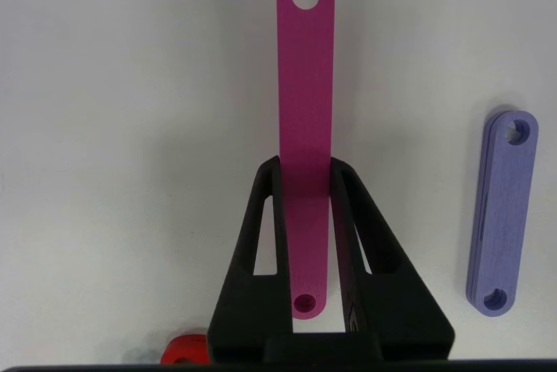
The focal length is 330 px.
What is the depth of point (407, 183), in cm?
14.1
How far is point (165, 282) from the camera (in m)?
0.145
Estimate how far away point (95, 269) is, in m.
0.143
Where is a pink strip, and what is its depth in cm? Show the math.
Position in the image: (305, 155)
Endpoints: (279, 159), (330, 159)
Apparent size = 330 - 279 = 51 px
Physical size ~ 1.7 cm
Depth = focal length * physical size / apparent size = 330 * 1.7 / 51 = 11.0 cm
